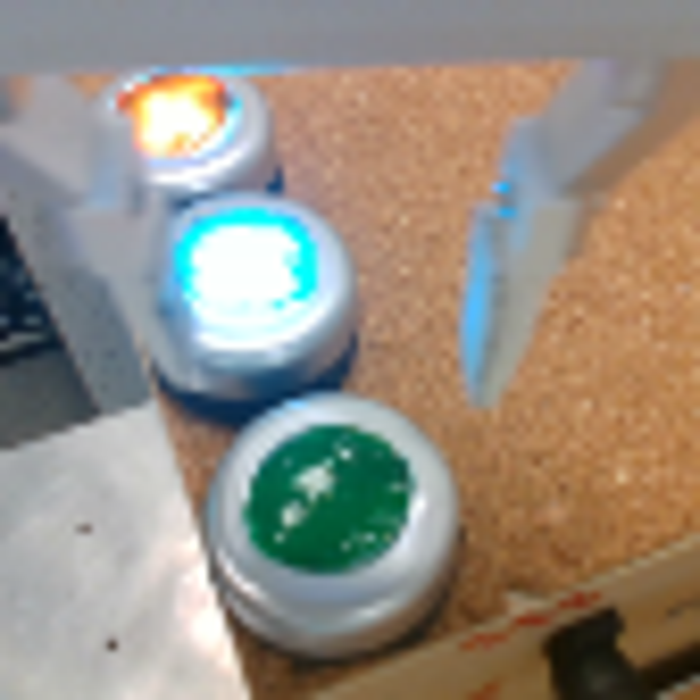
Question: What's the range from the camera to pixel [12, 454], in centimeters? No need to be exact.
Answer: 77 centimeters

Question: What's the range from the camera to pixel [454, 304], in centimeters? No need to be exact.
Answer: 31 centimeters

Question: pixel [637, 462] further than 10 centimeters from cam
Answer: yes

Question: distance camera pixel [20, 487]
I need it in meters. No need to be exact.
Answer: 0.75 meters

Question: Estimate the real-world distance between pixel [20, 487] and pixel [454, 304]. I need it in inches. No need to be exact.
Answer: 22 inches

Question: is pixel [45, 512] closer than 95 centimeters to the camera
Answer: yes

